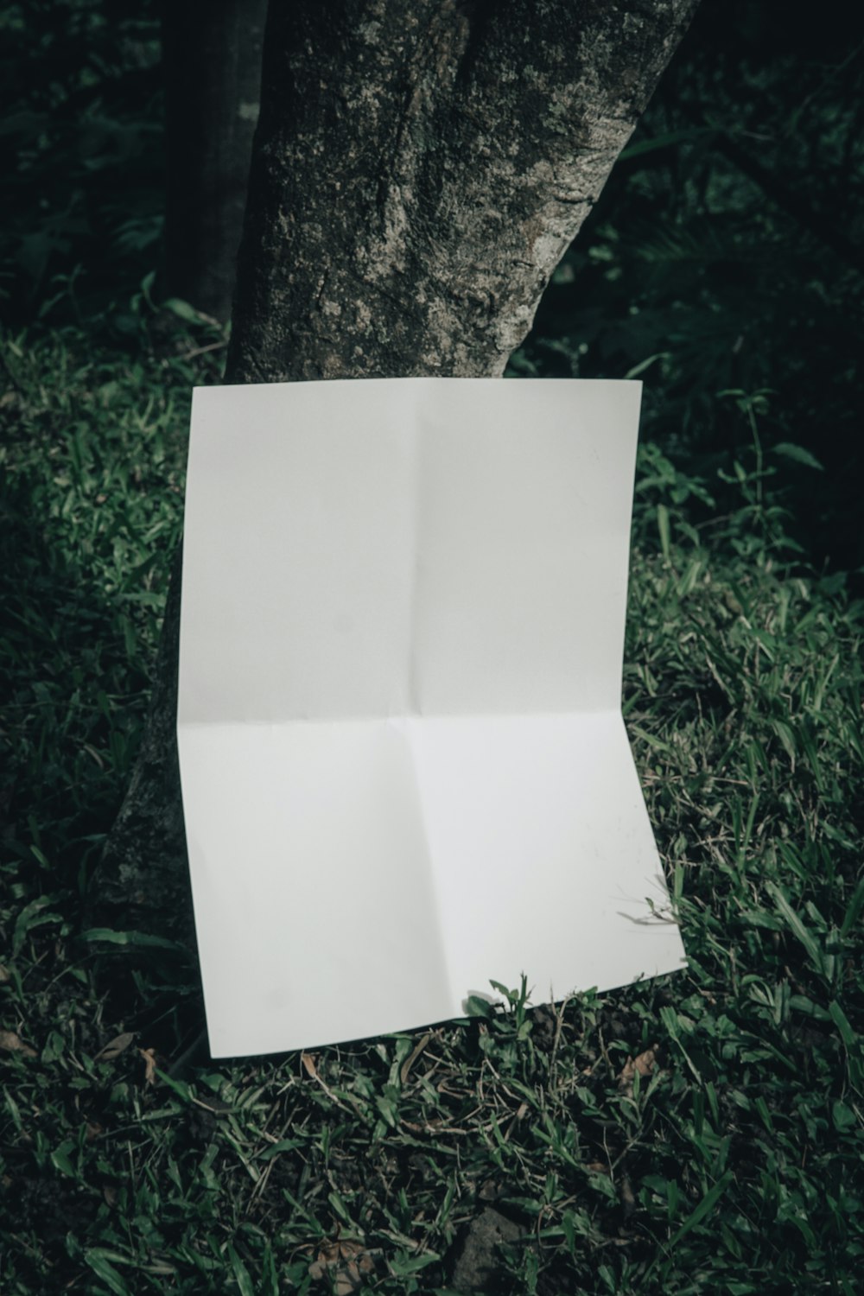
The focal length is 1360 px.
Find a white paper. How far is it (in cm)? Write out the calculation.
Location: (411, 705)
Edges: (406, 1026), (416, 378)
Size in pixels = √((416 - 406)² + (1026 - 378)²) = 648 px
Actual size ≈ 54.0 cm
Depth = focal length · actual size / size in pixels = 1360 · 54.0 / 648 = 113.3 cm
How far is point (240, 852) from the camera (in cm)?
111.0
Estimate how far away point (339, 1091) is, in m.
1.199
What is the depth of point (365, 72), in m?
1.051
